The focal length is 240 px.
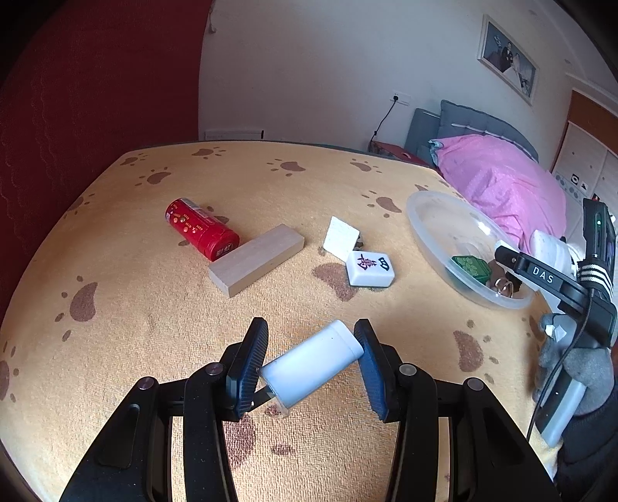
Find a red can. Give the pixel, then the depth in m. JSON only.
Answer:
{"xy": [201, 230], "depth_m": 0.189}

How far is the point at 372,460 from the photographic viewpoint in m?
0.106

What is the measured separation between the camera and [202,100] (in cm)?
115.5

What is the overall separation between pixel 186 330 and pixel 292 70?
1.605 m

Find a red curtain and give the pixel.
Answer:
[97,95]

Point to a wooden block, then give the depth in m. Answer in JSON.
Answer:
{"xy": [256, 260], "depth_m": 0.191}

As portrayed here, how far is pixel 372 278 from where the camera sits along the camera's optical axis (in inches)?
7.83

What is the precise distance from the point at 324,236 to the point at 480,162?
138.3cm

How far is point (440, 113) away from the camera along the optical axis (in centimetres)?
142.9

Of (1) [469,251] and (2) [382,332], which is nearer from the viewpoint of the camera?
(2) [382,332]

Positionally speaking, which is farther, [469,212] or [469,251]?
[469,212]

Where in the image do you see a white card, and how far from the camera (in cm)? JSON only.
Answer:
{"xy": [339, 236], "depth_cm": 21.4}

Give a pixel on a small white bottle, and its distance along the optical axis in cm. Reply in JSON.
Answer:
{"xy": [313, 363], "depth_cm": 9.1}

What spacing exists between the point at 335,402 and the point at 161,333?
0.429ft

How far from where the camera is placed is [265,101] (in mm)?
1263

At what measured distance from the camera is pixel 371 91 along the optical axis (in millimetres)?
1299

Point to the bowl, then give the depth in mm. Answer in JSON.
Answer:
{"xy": [424, 200], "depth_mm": 301}

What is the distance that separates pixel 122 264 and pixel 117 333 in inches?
3.00

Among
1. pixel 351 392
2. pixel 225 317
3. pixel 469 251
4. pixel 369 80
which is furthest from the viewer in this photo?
pixel 369 80

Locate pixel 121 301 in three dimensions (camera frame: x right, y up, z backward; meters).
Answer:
(-0.156, -0.033, -0.151)

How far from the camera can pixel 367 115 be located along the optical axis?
4.672 ft

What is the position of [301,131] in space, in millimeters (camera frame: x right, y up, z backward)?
(-57, 893, -1452)

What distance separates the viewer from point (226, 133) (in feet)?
4.479
